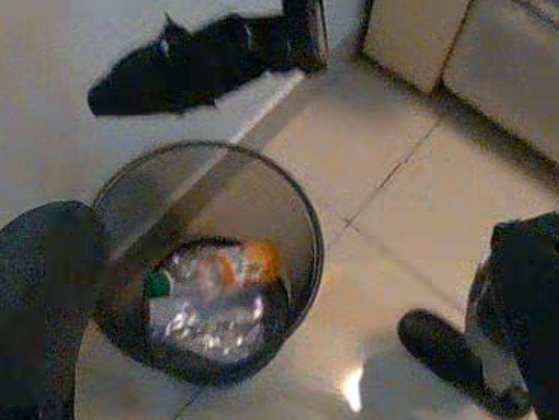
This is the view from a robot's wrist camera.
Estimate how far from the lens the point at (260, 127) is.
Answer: About 0.907 meters.
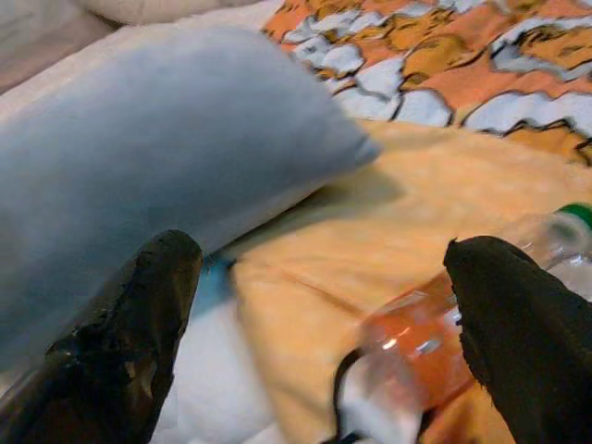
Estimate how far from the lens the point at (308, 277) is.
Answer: About 0.261 meters.
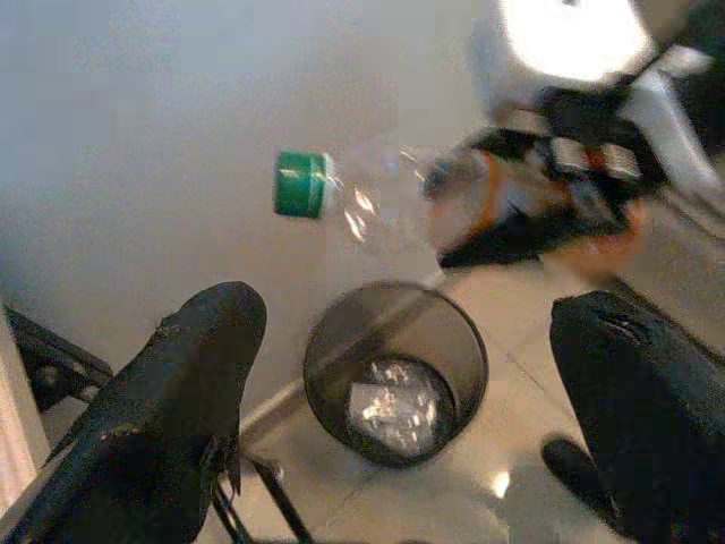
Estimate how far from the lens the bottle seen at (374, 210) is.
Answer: About 0.209 meters.
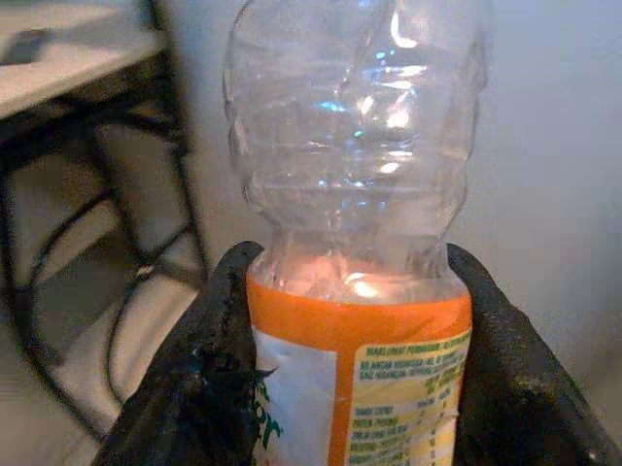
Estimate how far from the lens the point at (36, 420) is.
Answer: About 0.809 meters.
